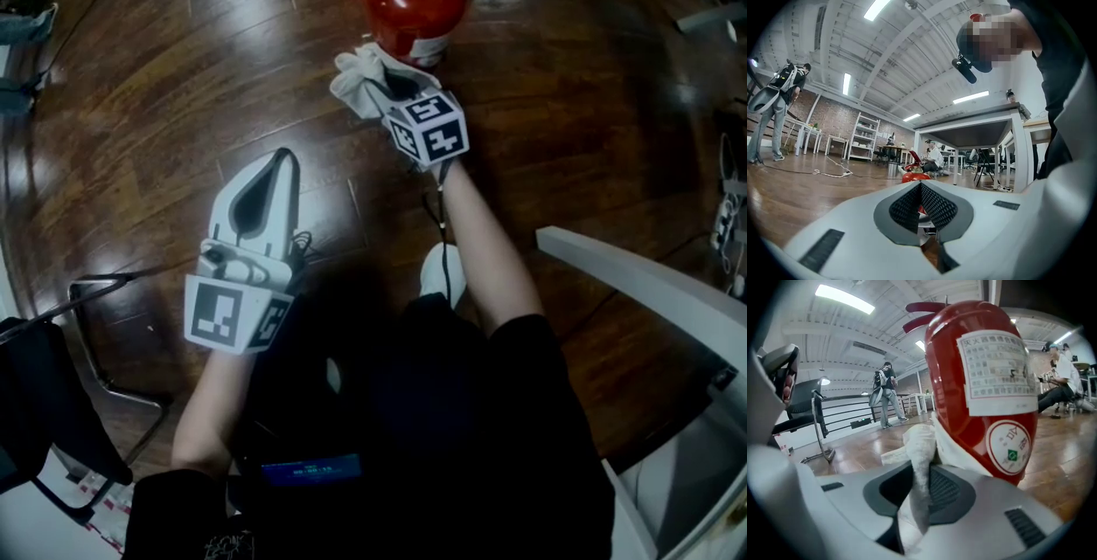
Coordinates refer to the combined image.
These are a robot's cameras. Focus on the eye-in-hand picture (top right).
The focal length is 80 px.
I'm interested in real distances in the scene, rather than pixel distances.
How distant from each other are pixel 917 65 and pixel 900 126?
12.153 feet

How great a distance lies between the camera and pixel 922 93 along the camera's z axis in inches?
107.79

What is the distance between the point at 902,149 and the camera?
2956 millimetres

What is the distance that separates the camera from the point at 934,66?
191.8cm

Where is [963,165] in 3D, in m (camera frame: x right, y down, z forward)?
(2.635, 1.667, 4.601)

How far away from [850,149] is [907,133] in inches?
138.71

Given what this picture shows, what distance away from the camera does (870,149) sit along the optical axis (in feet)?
10.470

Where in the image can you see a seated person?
[936, 159]

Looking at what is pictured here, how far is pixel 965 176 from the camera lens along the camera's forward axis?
2108mm

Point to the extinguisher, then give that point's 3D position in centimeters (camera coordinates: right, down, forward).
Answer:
[914,175], at (-2.3, 15.1, 31.4)

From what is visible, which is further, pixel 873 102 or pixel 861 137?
pixel 873 102

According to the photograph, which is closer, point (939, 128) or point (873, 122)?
point (939, 128)

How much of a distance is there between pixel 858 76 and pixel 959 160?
6463 mm

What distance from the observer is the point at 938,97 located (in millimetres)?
3241

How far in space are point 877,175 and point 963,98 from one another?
3147 mm

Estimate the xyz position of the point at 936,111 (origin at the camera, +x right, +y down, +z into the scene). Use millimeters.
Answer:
(829, -1440, 4224)

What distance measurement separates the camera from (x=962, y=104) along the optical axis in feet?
11.104

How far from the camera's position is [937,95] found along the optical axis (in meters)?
3.160

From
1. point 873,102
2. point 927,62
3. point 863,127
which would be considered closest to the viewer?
point 927,62
